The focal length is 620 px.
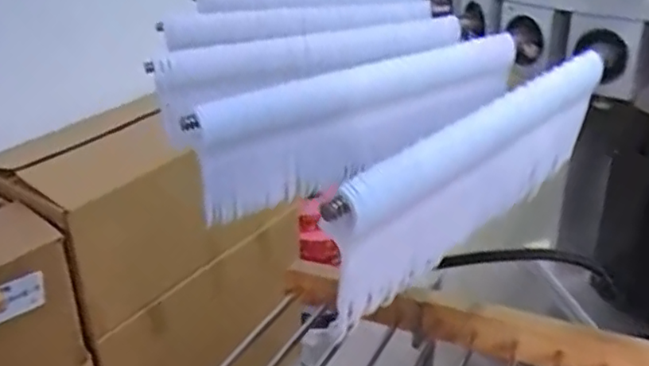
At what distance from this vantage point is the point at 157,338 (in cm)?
135.2

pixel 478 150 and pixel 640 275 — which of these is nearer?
pixel 478 150

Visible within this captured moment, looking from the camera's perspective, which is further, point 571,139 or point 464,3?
point 464,3

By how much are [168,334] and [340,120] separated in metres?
1.157

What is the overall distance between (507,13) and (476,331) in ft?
0.705

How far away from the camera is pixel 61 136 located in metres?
1.174

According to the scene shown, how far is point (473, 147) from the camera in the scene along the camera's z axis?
26.9cm

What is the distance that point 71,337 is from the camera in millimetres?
1138

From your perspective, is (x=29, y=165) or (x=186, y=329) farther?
(x=186, y=329)

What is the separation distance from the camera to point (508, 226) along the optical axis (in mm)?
744

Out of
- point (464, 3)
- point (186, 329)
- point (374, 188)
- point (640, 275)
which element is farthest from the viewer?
point (186, 329)

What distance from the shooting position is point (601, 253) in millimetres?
596

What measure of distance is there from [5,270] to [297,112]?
2.710 feet

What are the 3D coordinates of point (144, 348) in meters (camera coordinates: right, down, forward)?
(-0.390, 0.357, 1.333)

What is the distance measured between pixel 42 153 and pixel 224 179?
3.091ft

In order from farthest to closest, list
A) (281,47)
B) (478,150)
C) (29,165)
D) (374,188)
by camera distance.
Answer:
(29,165) > (281,47) > (478,150) > (374,188)

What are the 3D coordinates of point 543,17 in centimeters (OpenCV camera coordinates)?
(13.4, -10.2, 37.7)

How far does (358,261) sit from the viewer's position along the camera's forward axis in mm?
235

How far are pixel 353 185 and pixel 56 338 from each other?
1.054 metres

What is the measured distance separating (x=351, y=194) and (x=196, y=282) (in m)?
1.213

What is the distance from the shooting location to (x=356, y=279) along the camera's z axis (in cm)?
24.1

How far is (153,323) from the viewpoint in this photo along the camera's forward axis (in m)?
1.351

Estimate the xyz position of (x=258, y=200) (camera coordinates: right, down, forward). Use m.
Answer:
(-0.036, 0.010, 0.334)
